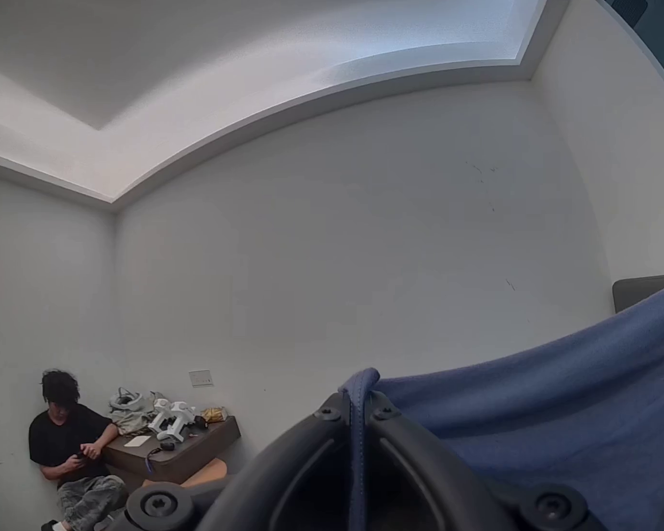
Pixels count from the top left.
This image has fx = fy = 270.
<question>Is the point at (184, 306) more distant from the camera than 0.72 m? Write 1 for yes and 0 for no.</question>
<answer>1</answer>
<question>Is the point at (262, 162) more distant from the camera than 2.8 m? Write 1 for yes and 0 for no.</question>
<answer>0</answer>
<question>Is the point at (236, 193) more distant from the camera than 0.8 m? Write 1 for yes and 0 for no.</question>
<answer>1</answer>
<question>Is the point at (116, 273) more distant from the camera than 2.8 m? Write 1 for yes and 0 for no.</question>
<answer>0</answer>
